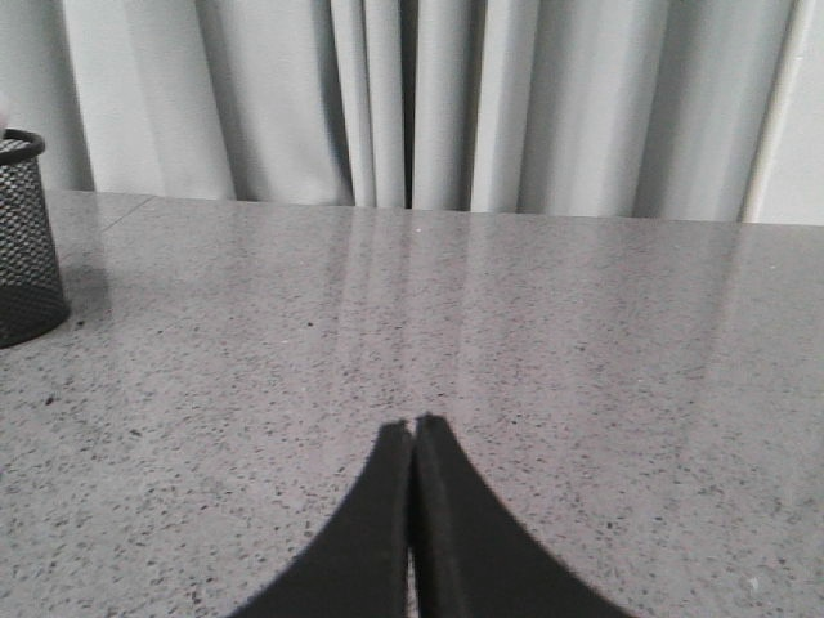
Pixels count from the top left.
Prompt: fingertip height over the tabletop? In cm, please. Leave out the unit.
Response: 8.9

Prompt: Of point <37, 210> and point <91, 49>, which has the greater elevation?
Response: point <91, 49>

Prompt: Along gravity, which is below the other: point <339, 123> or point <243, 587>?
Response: point <243, 587>

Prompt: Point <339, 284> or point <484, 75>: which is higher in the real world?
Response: point <484, 75>

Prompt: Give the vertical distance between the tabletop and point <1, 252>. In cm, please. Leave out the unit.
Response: 4.8

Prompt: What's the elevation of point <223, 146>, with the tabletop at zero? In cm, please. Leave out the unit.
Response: 4.6

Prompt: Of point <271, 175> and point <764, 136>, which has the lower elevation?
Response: point <271, 175>

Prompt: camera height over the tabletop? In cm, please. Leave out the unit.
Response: 16.4

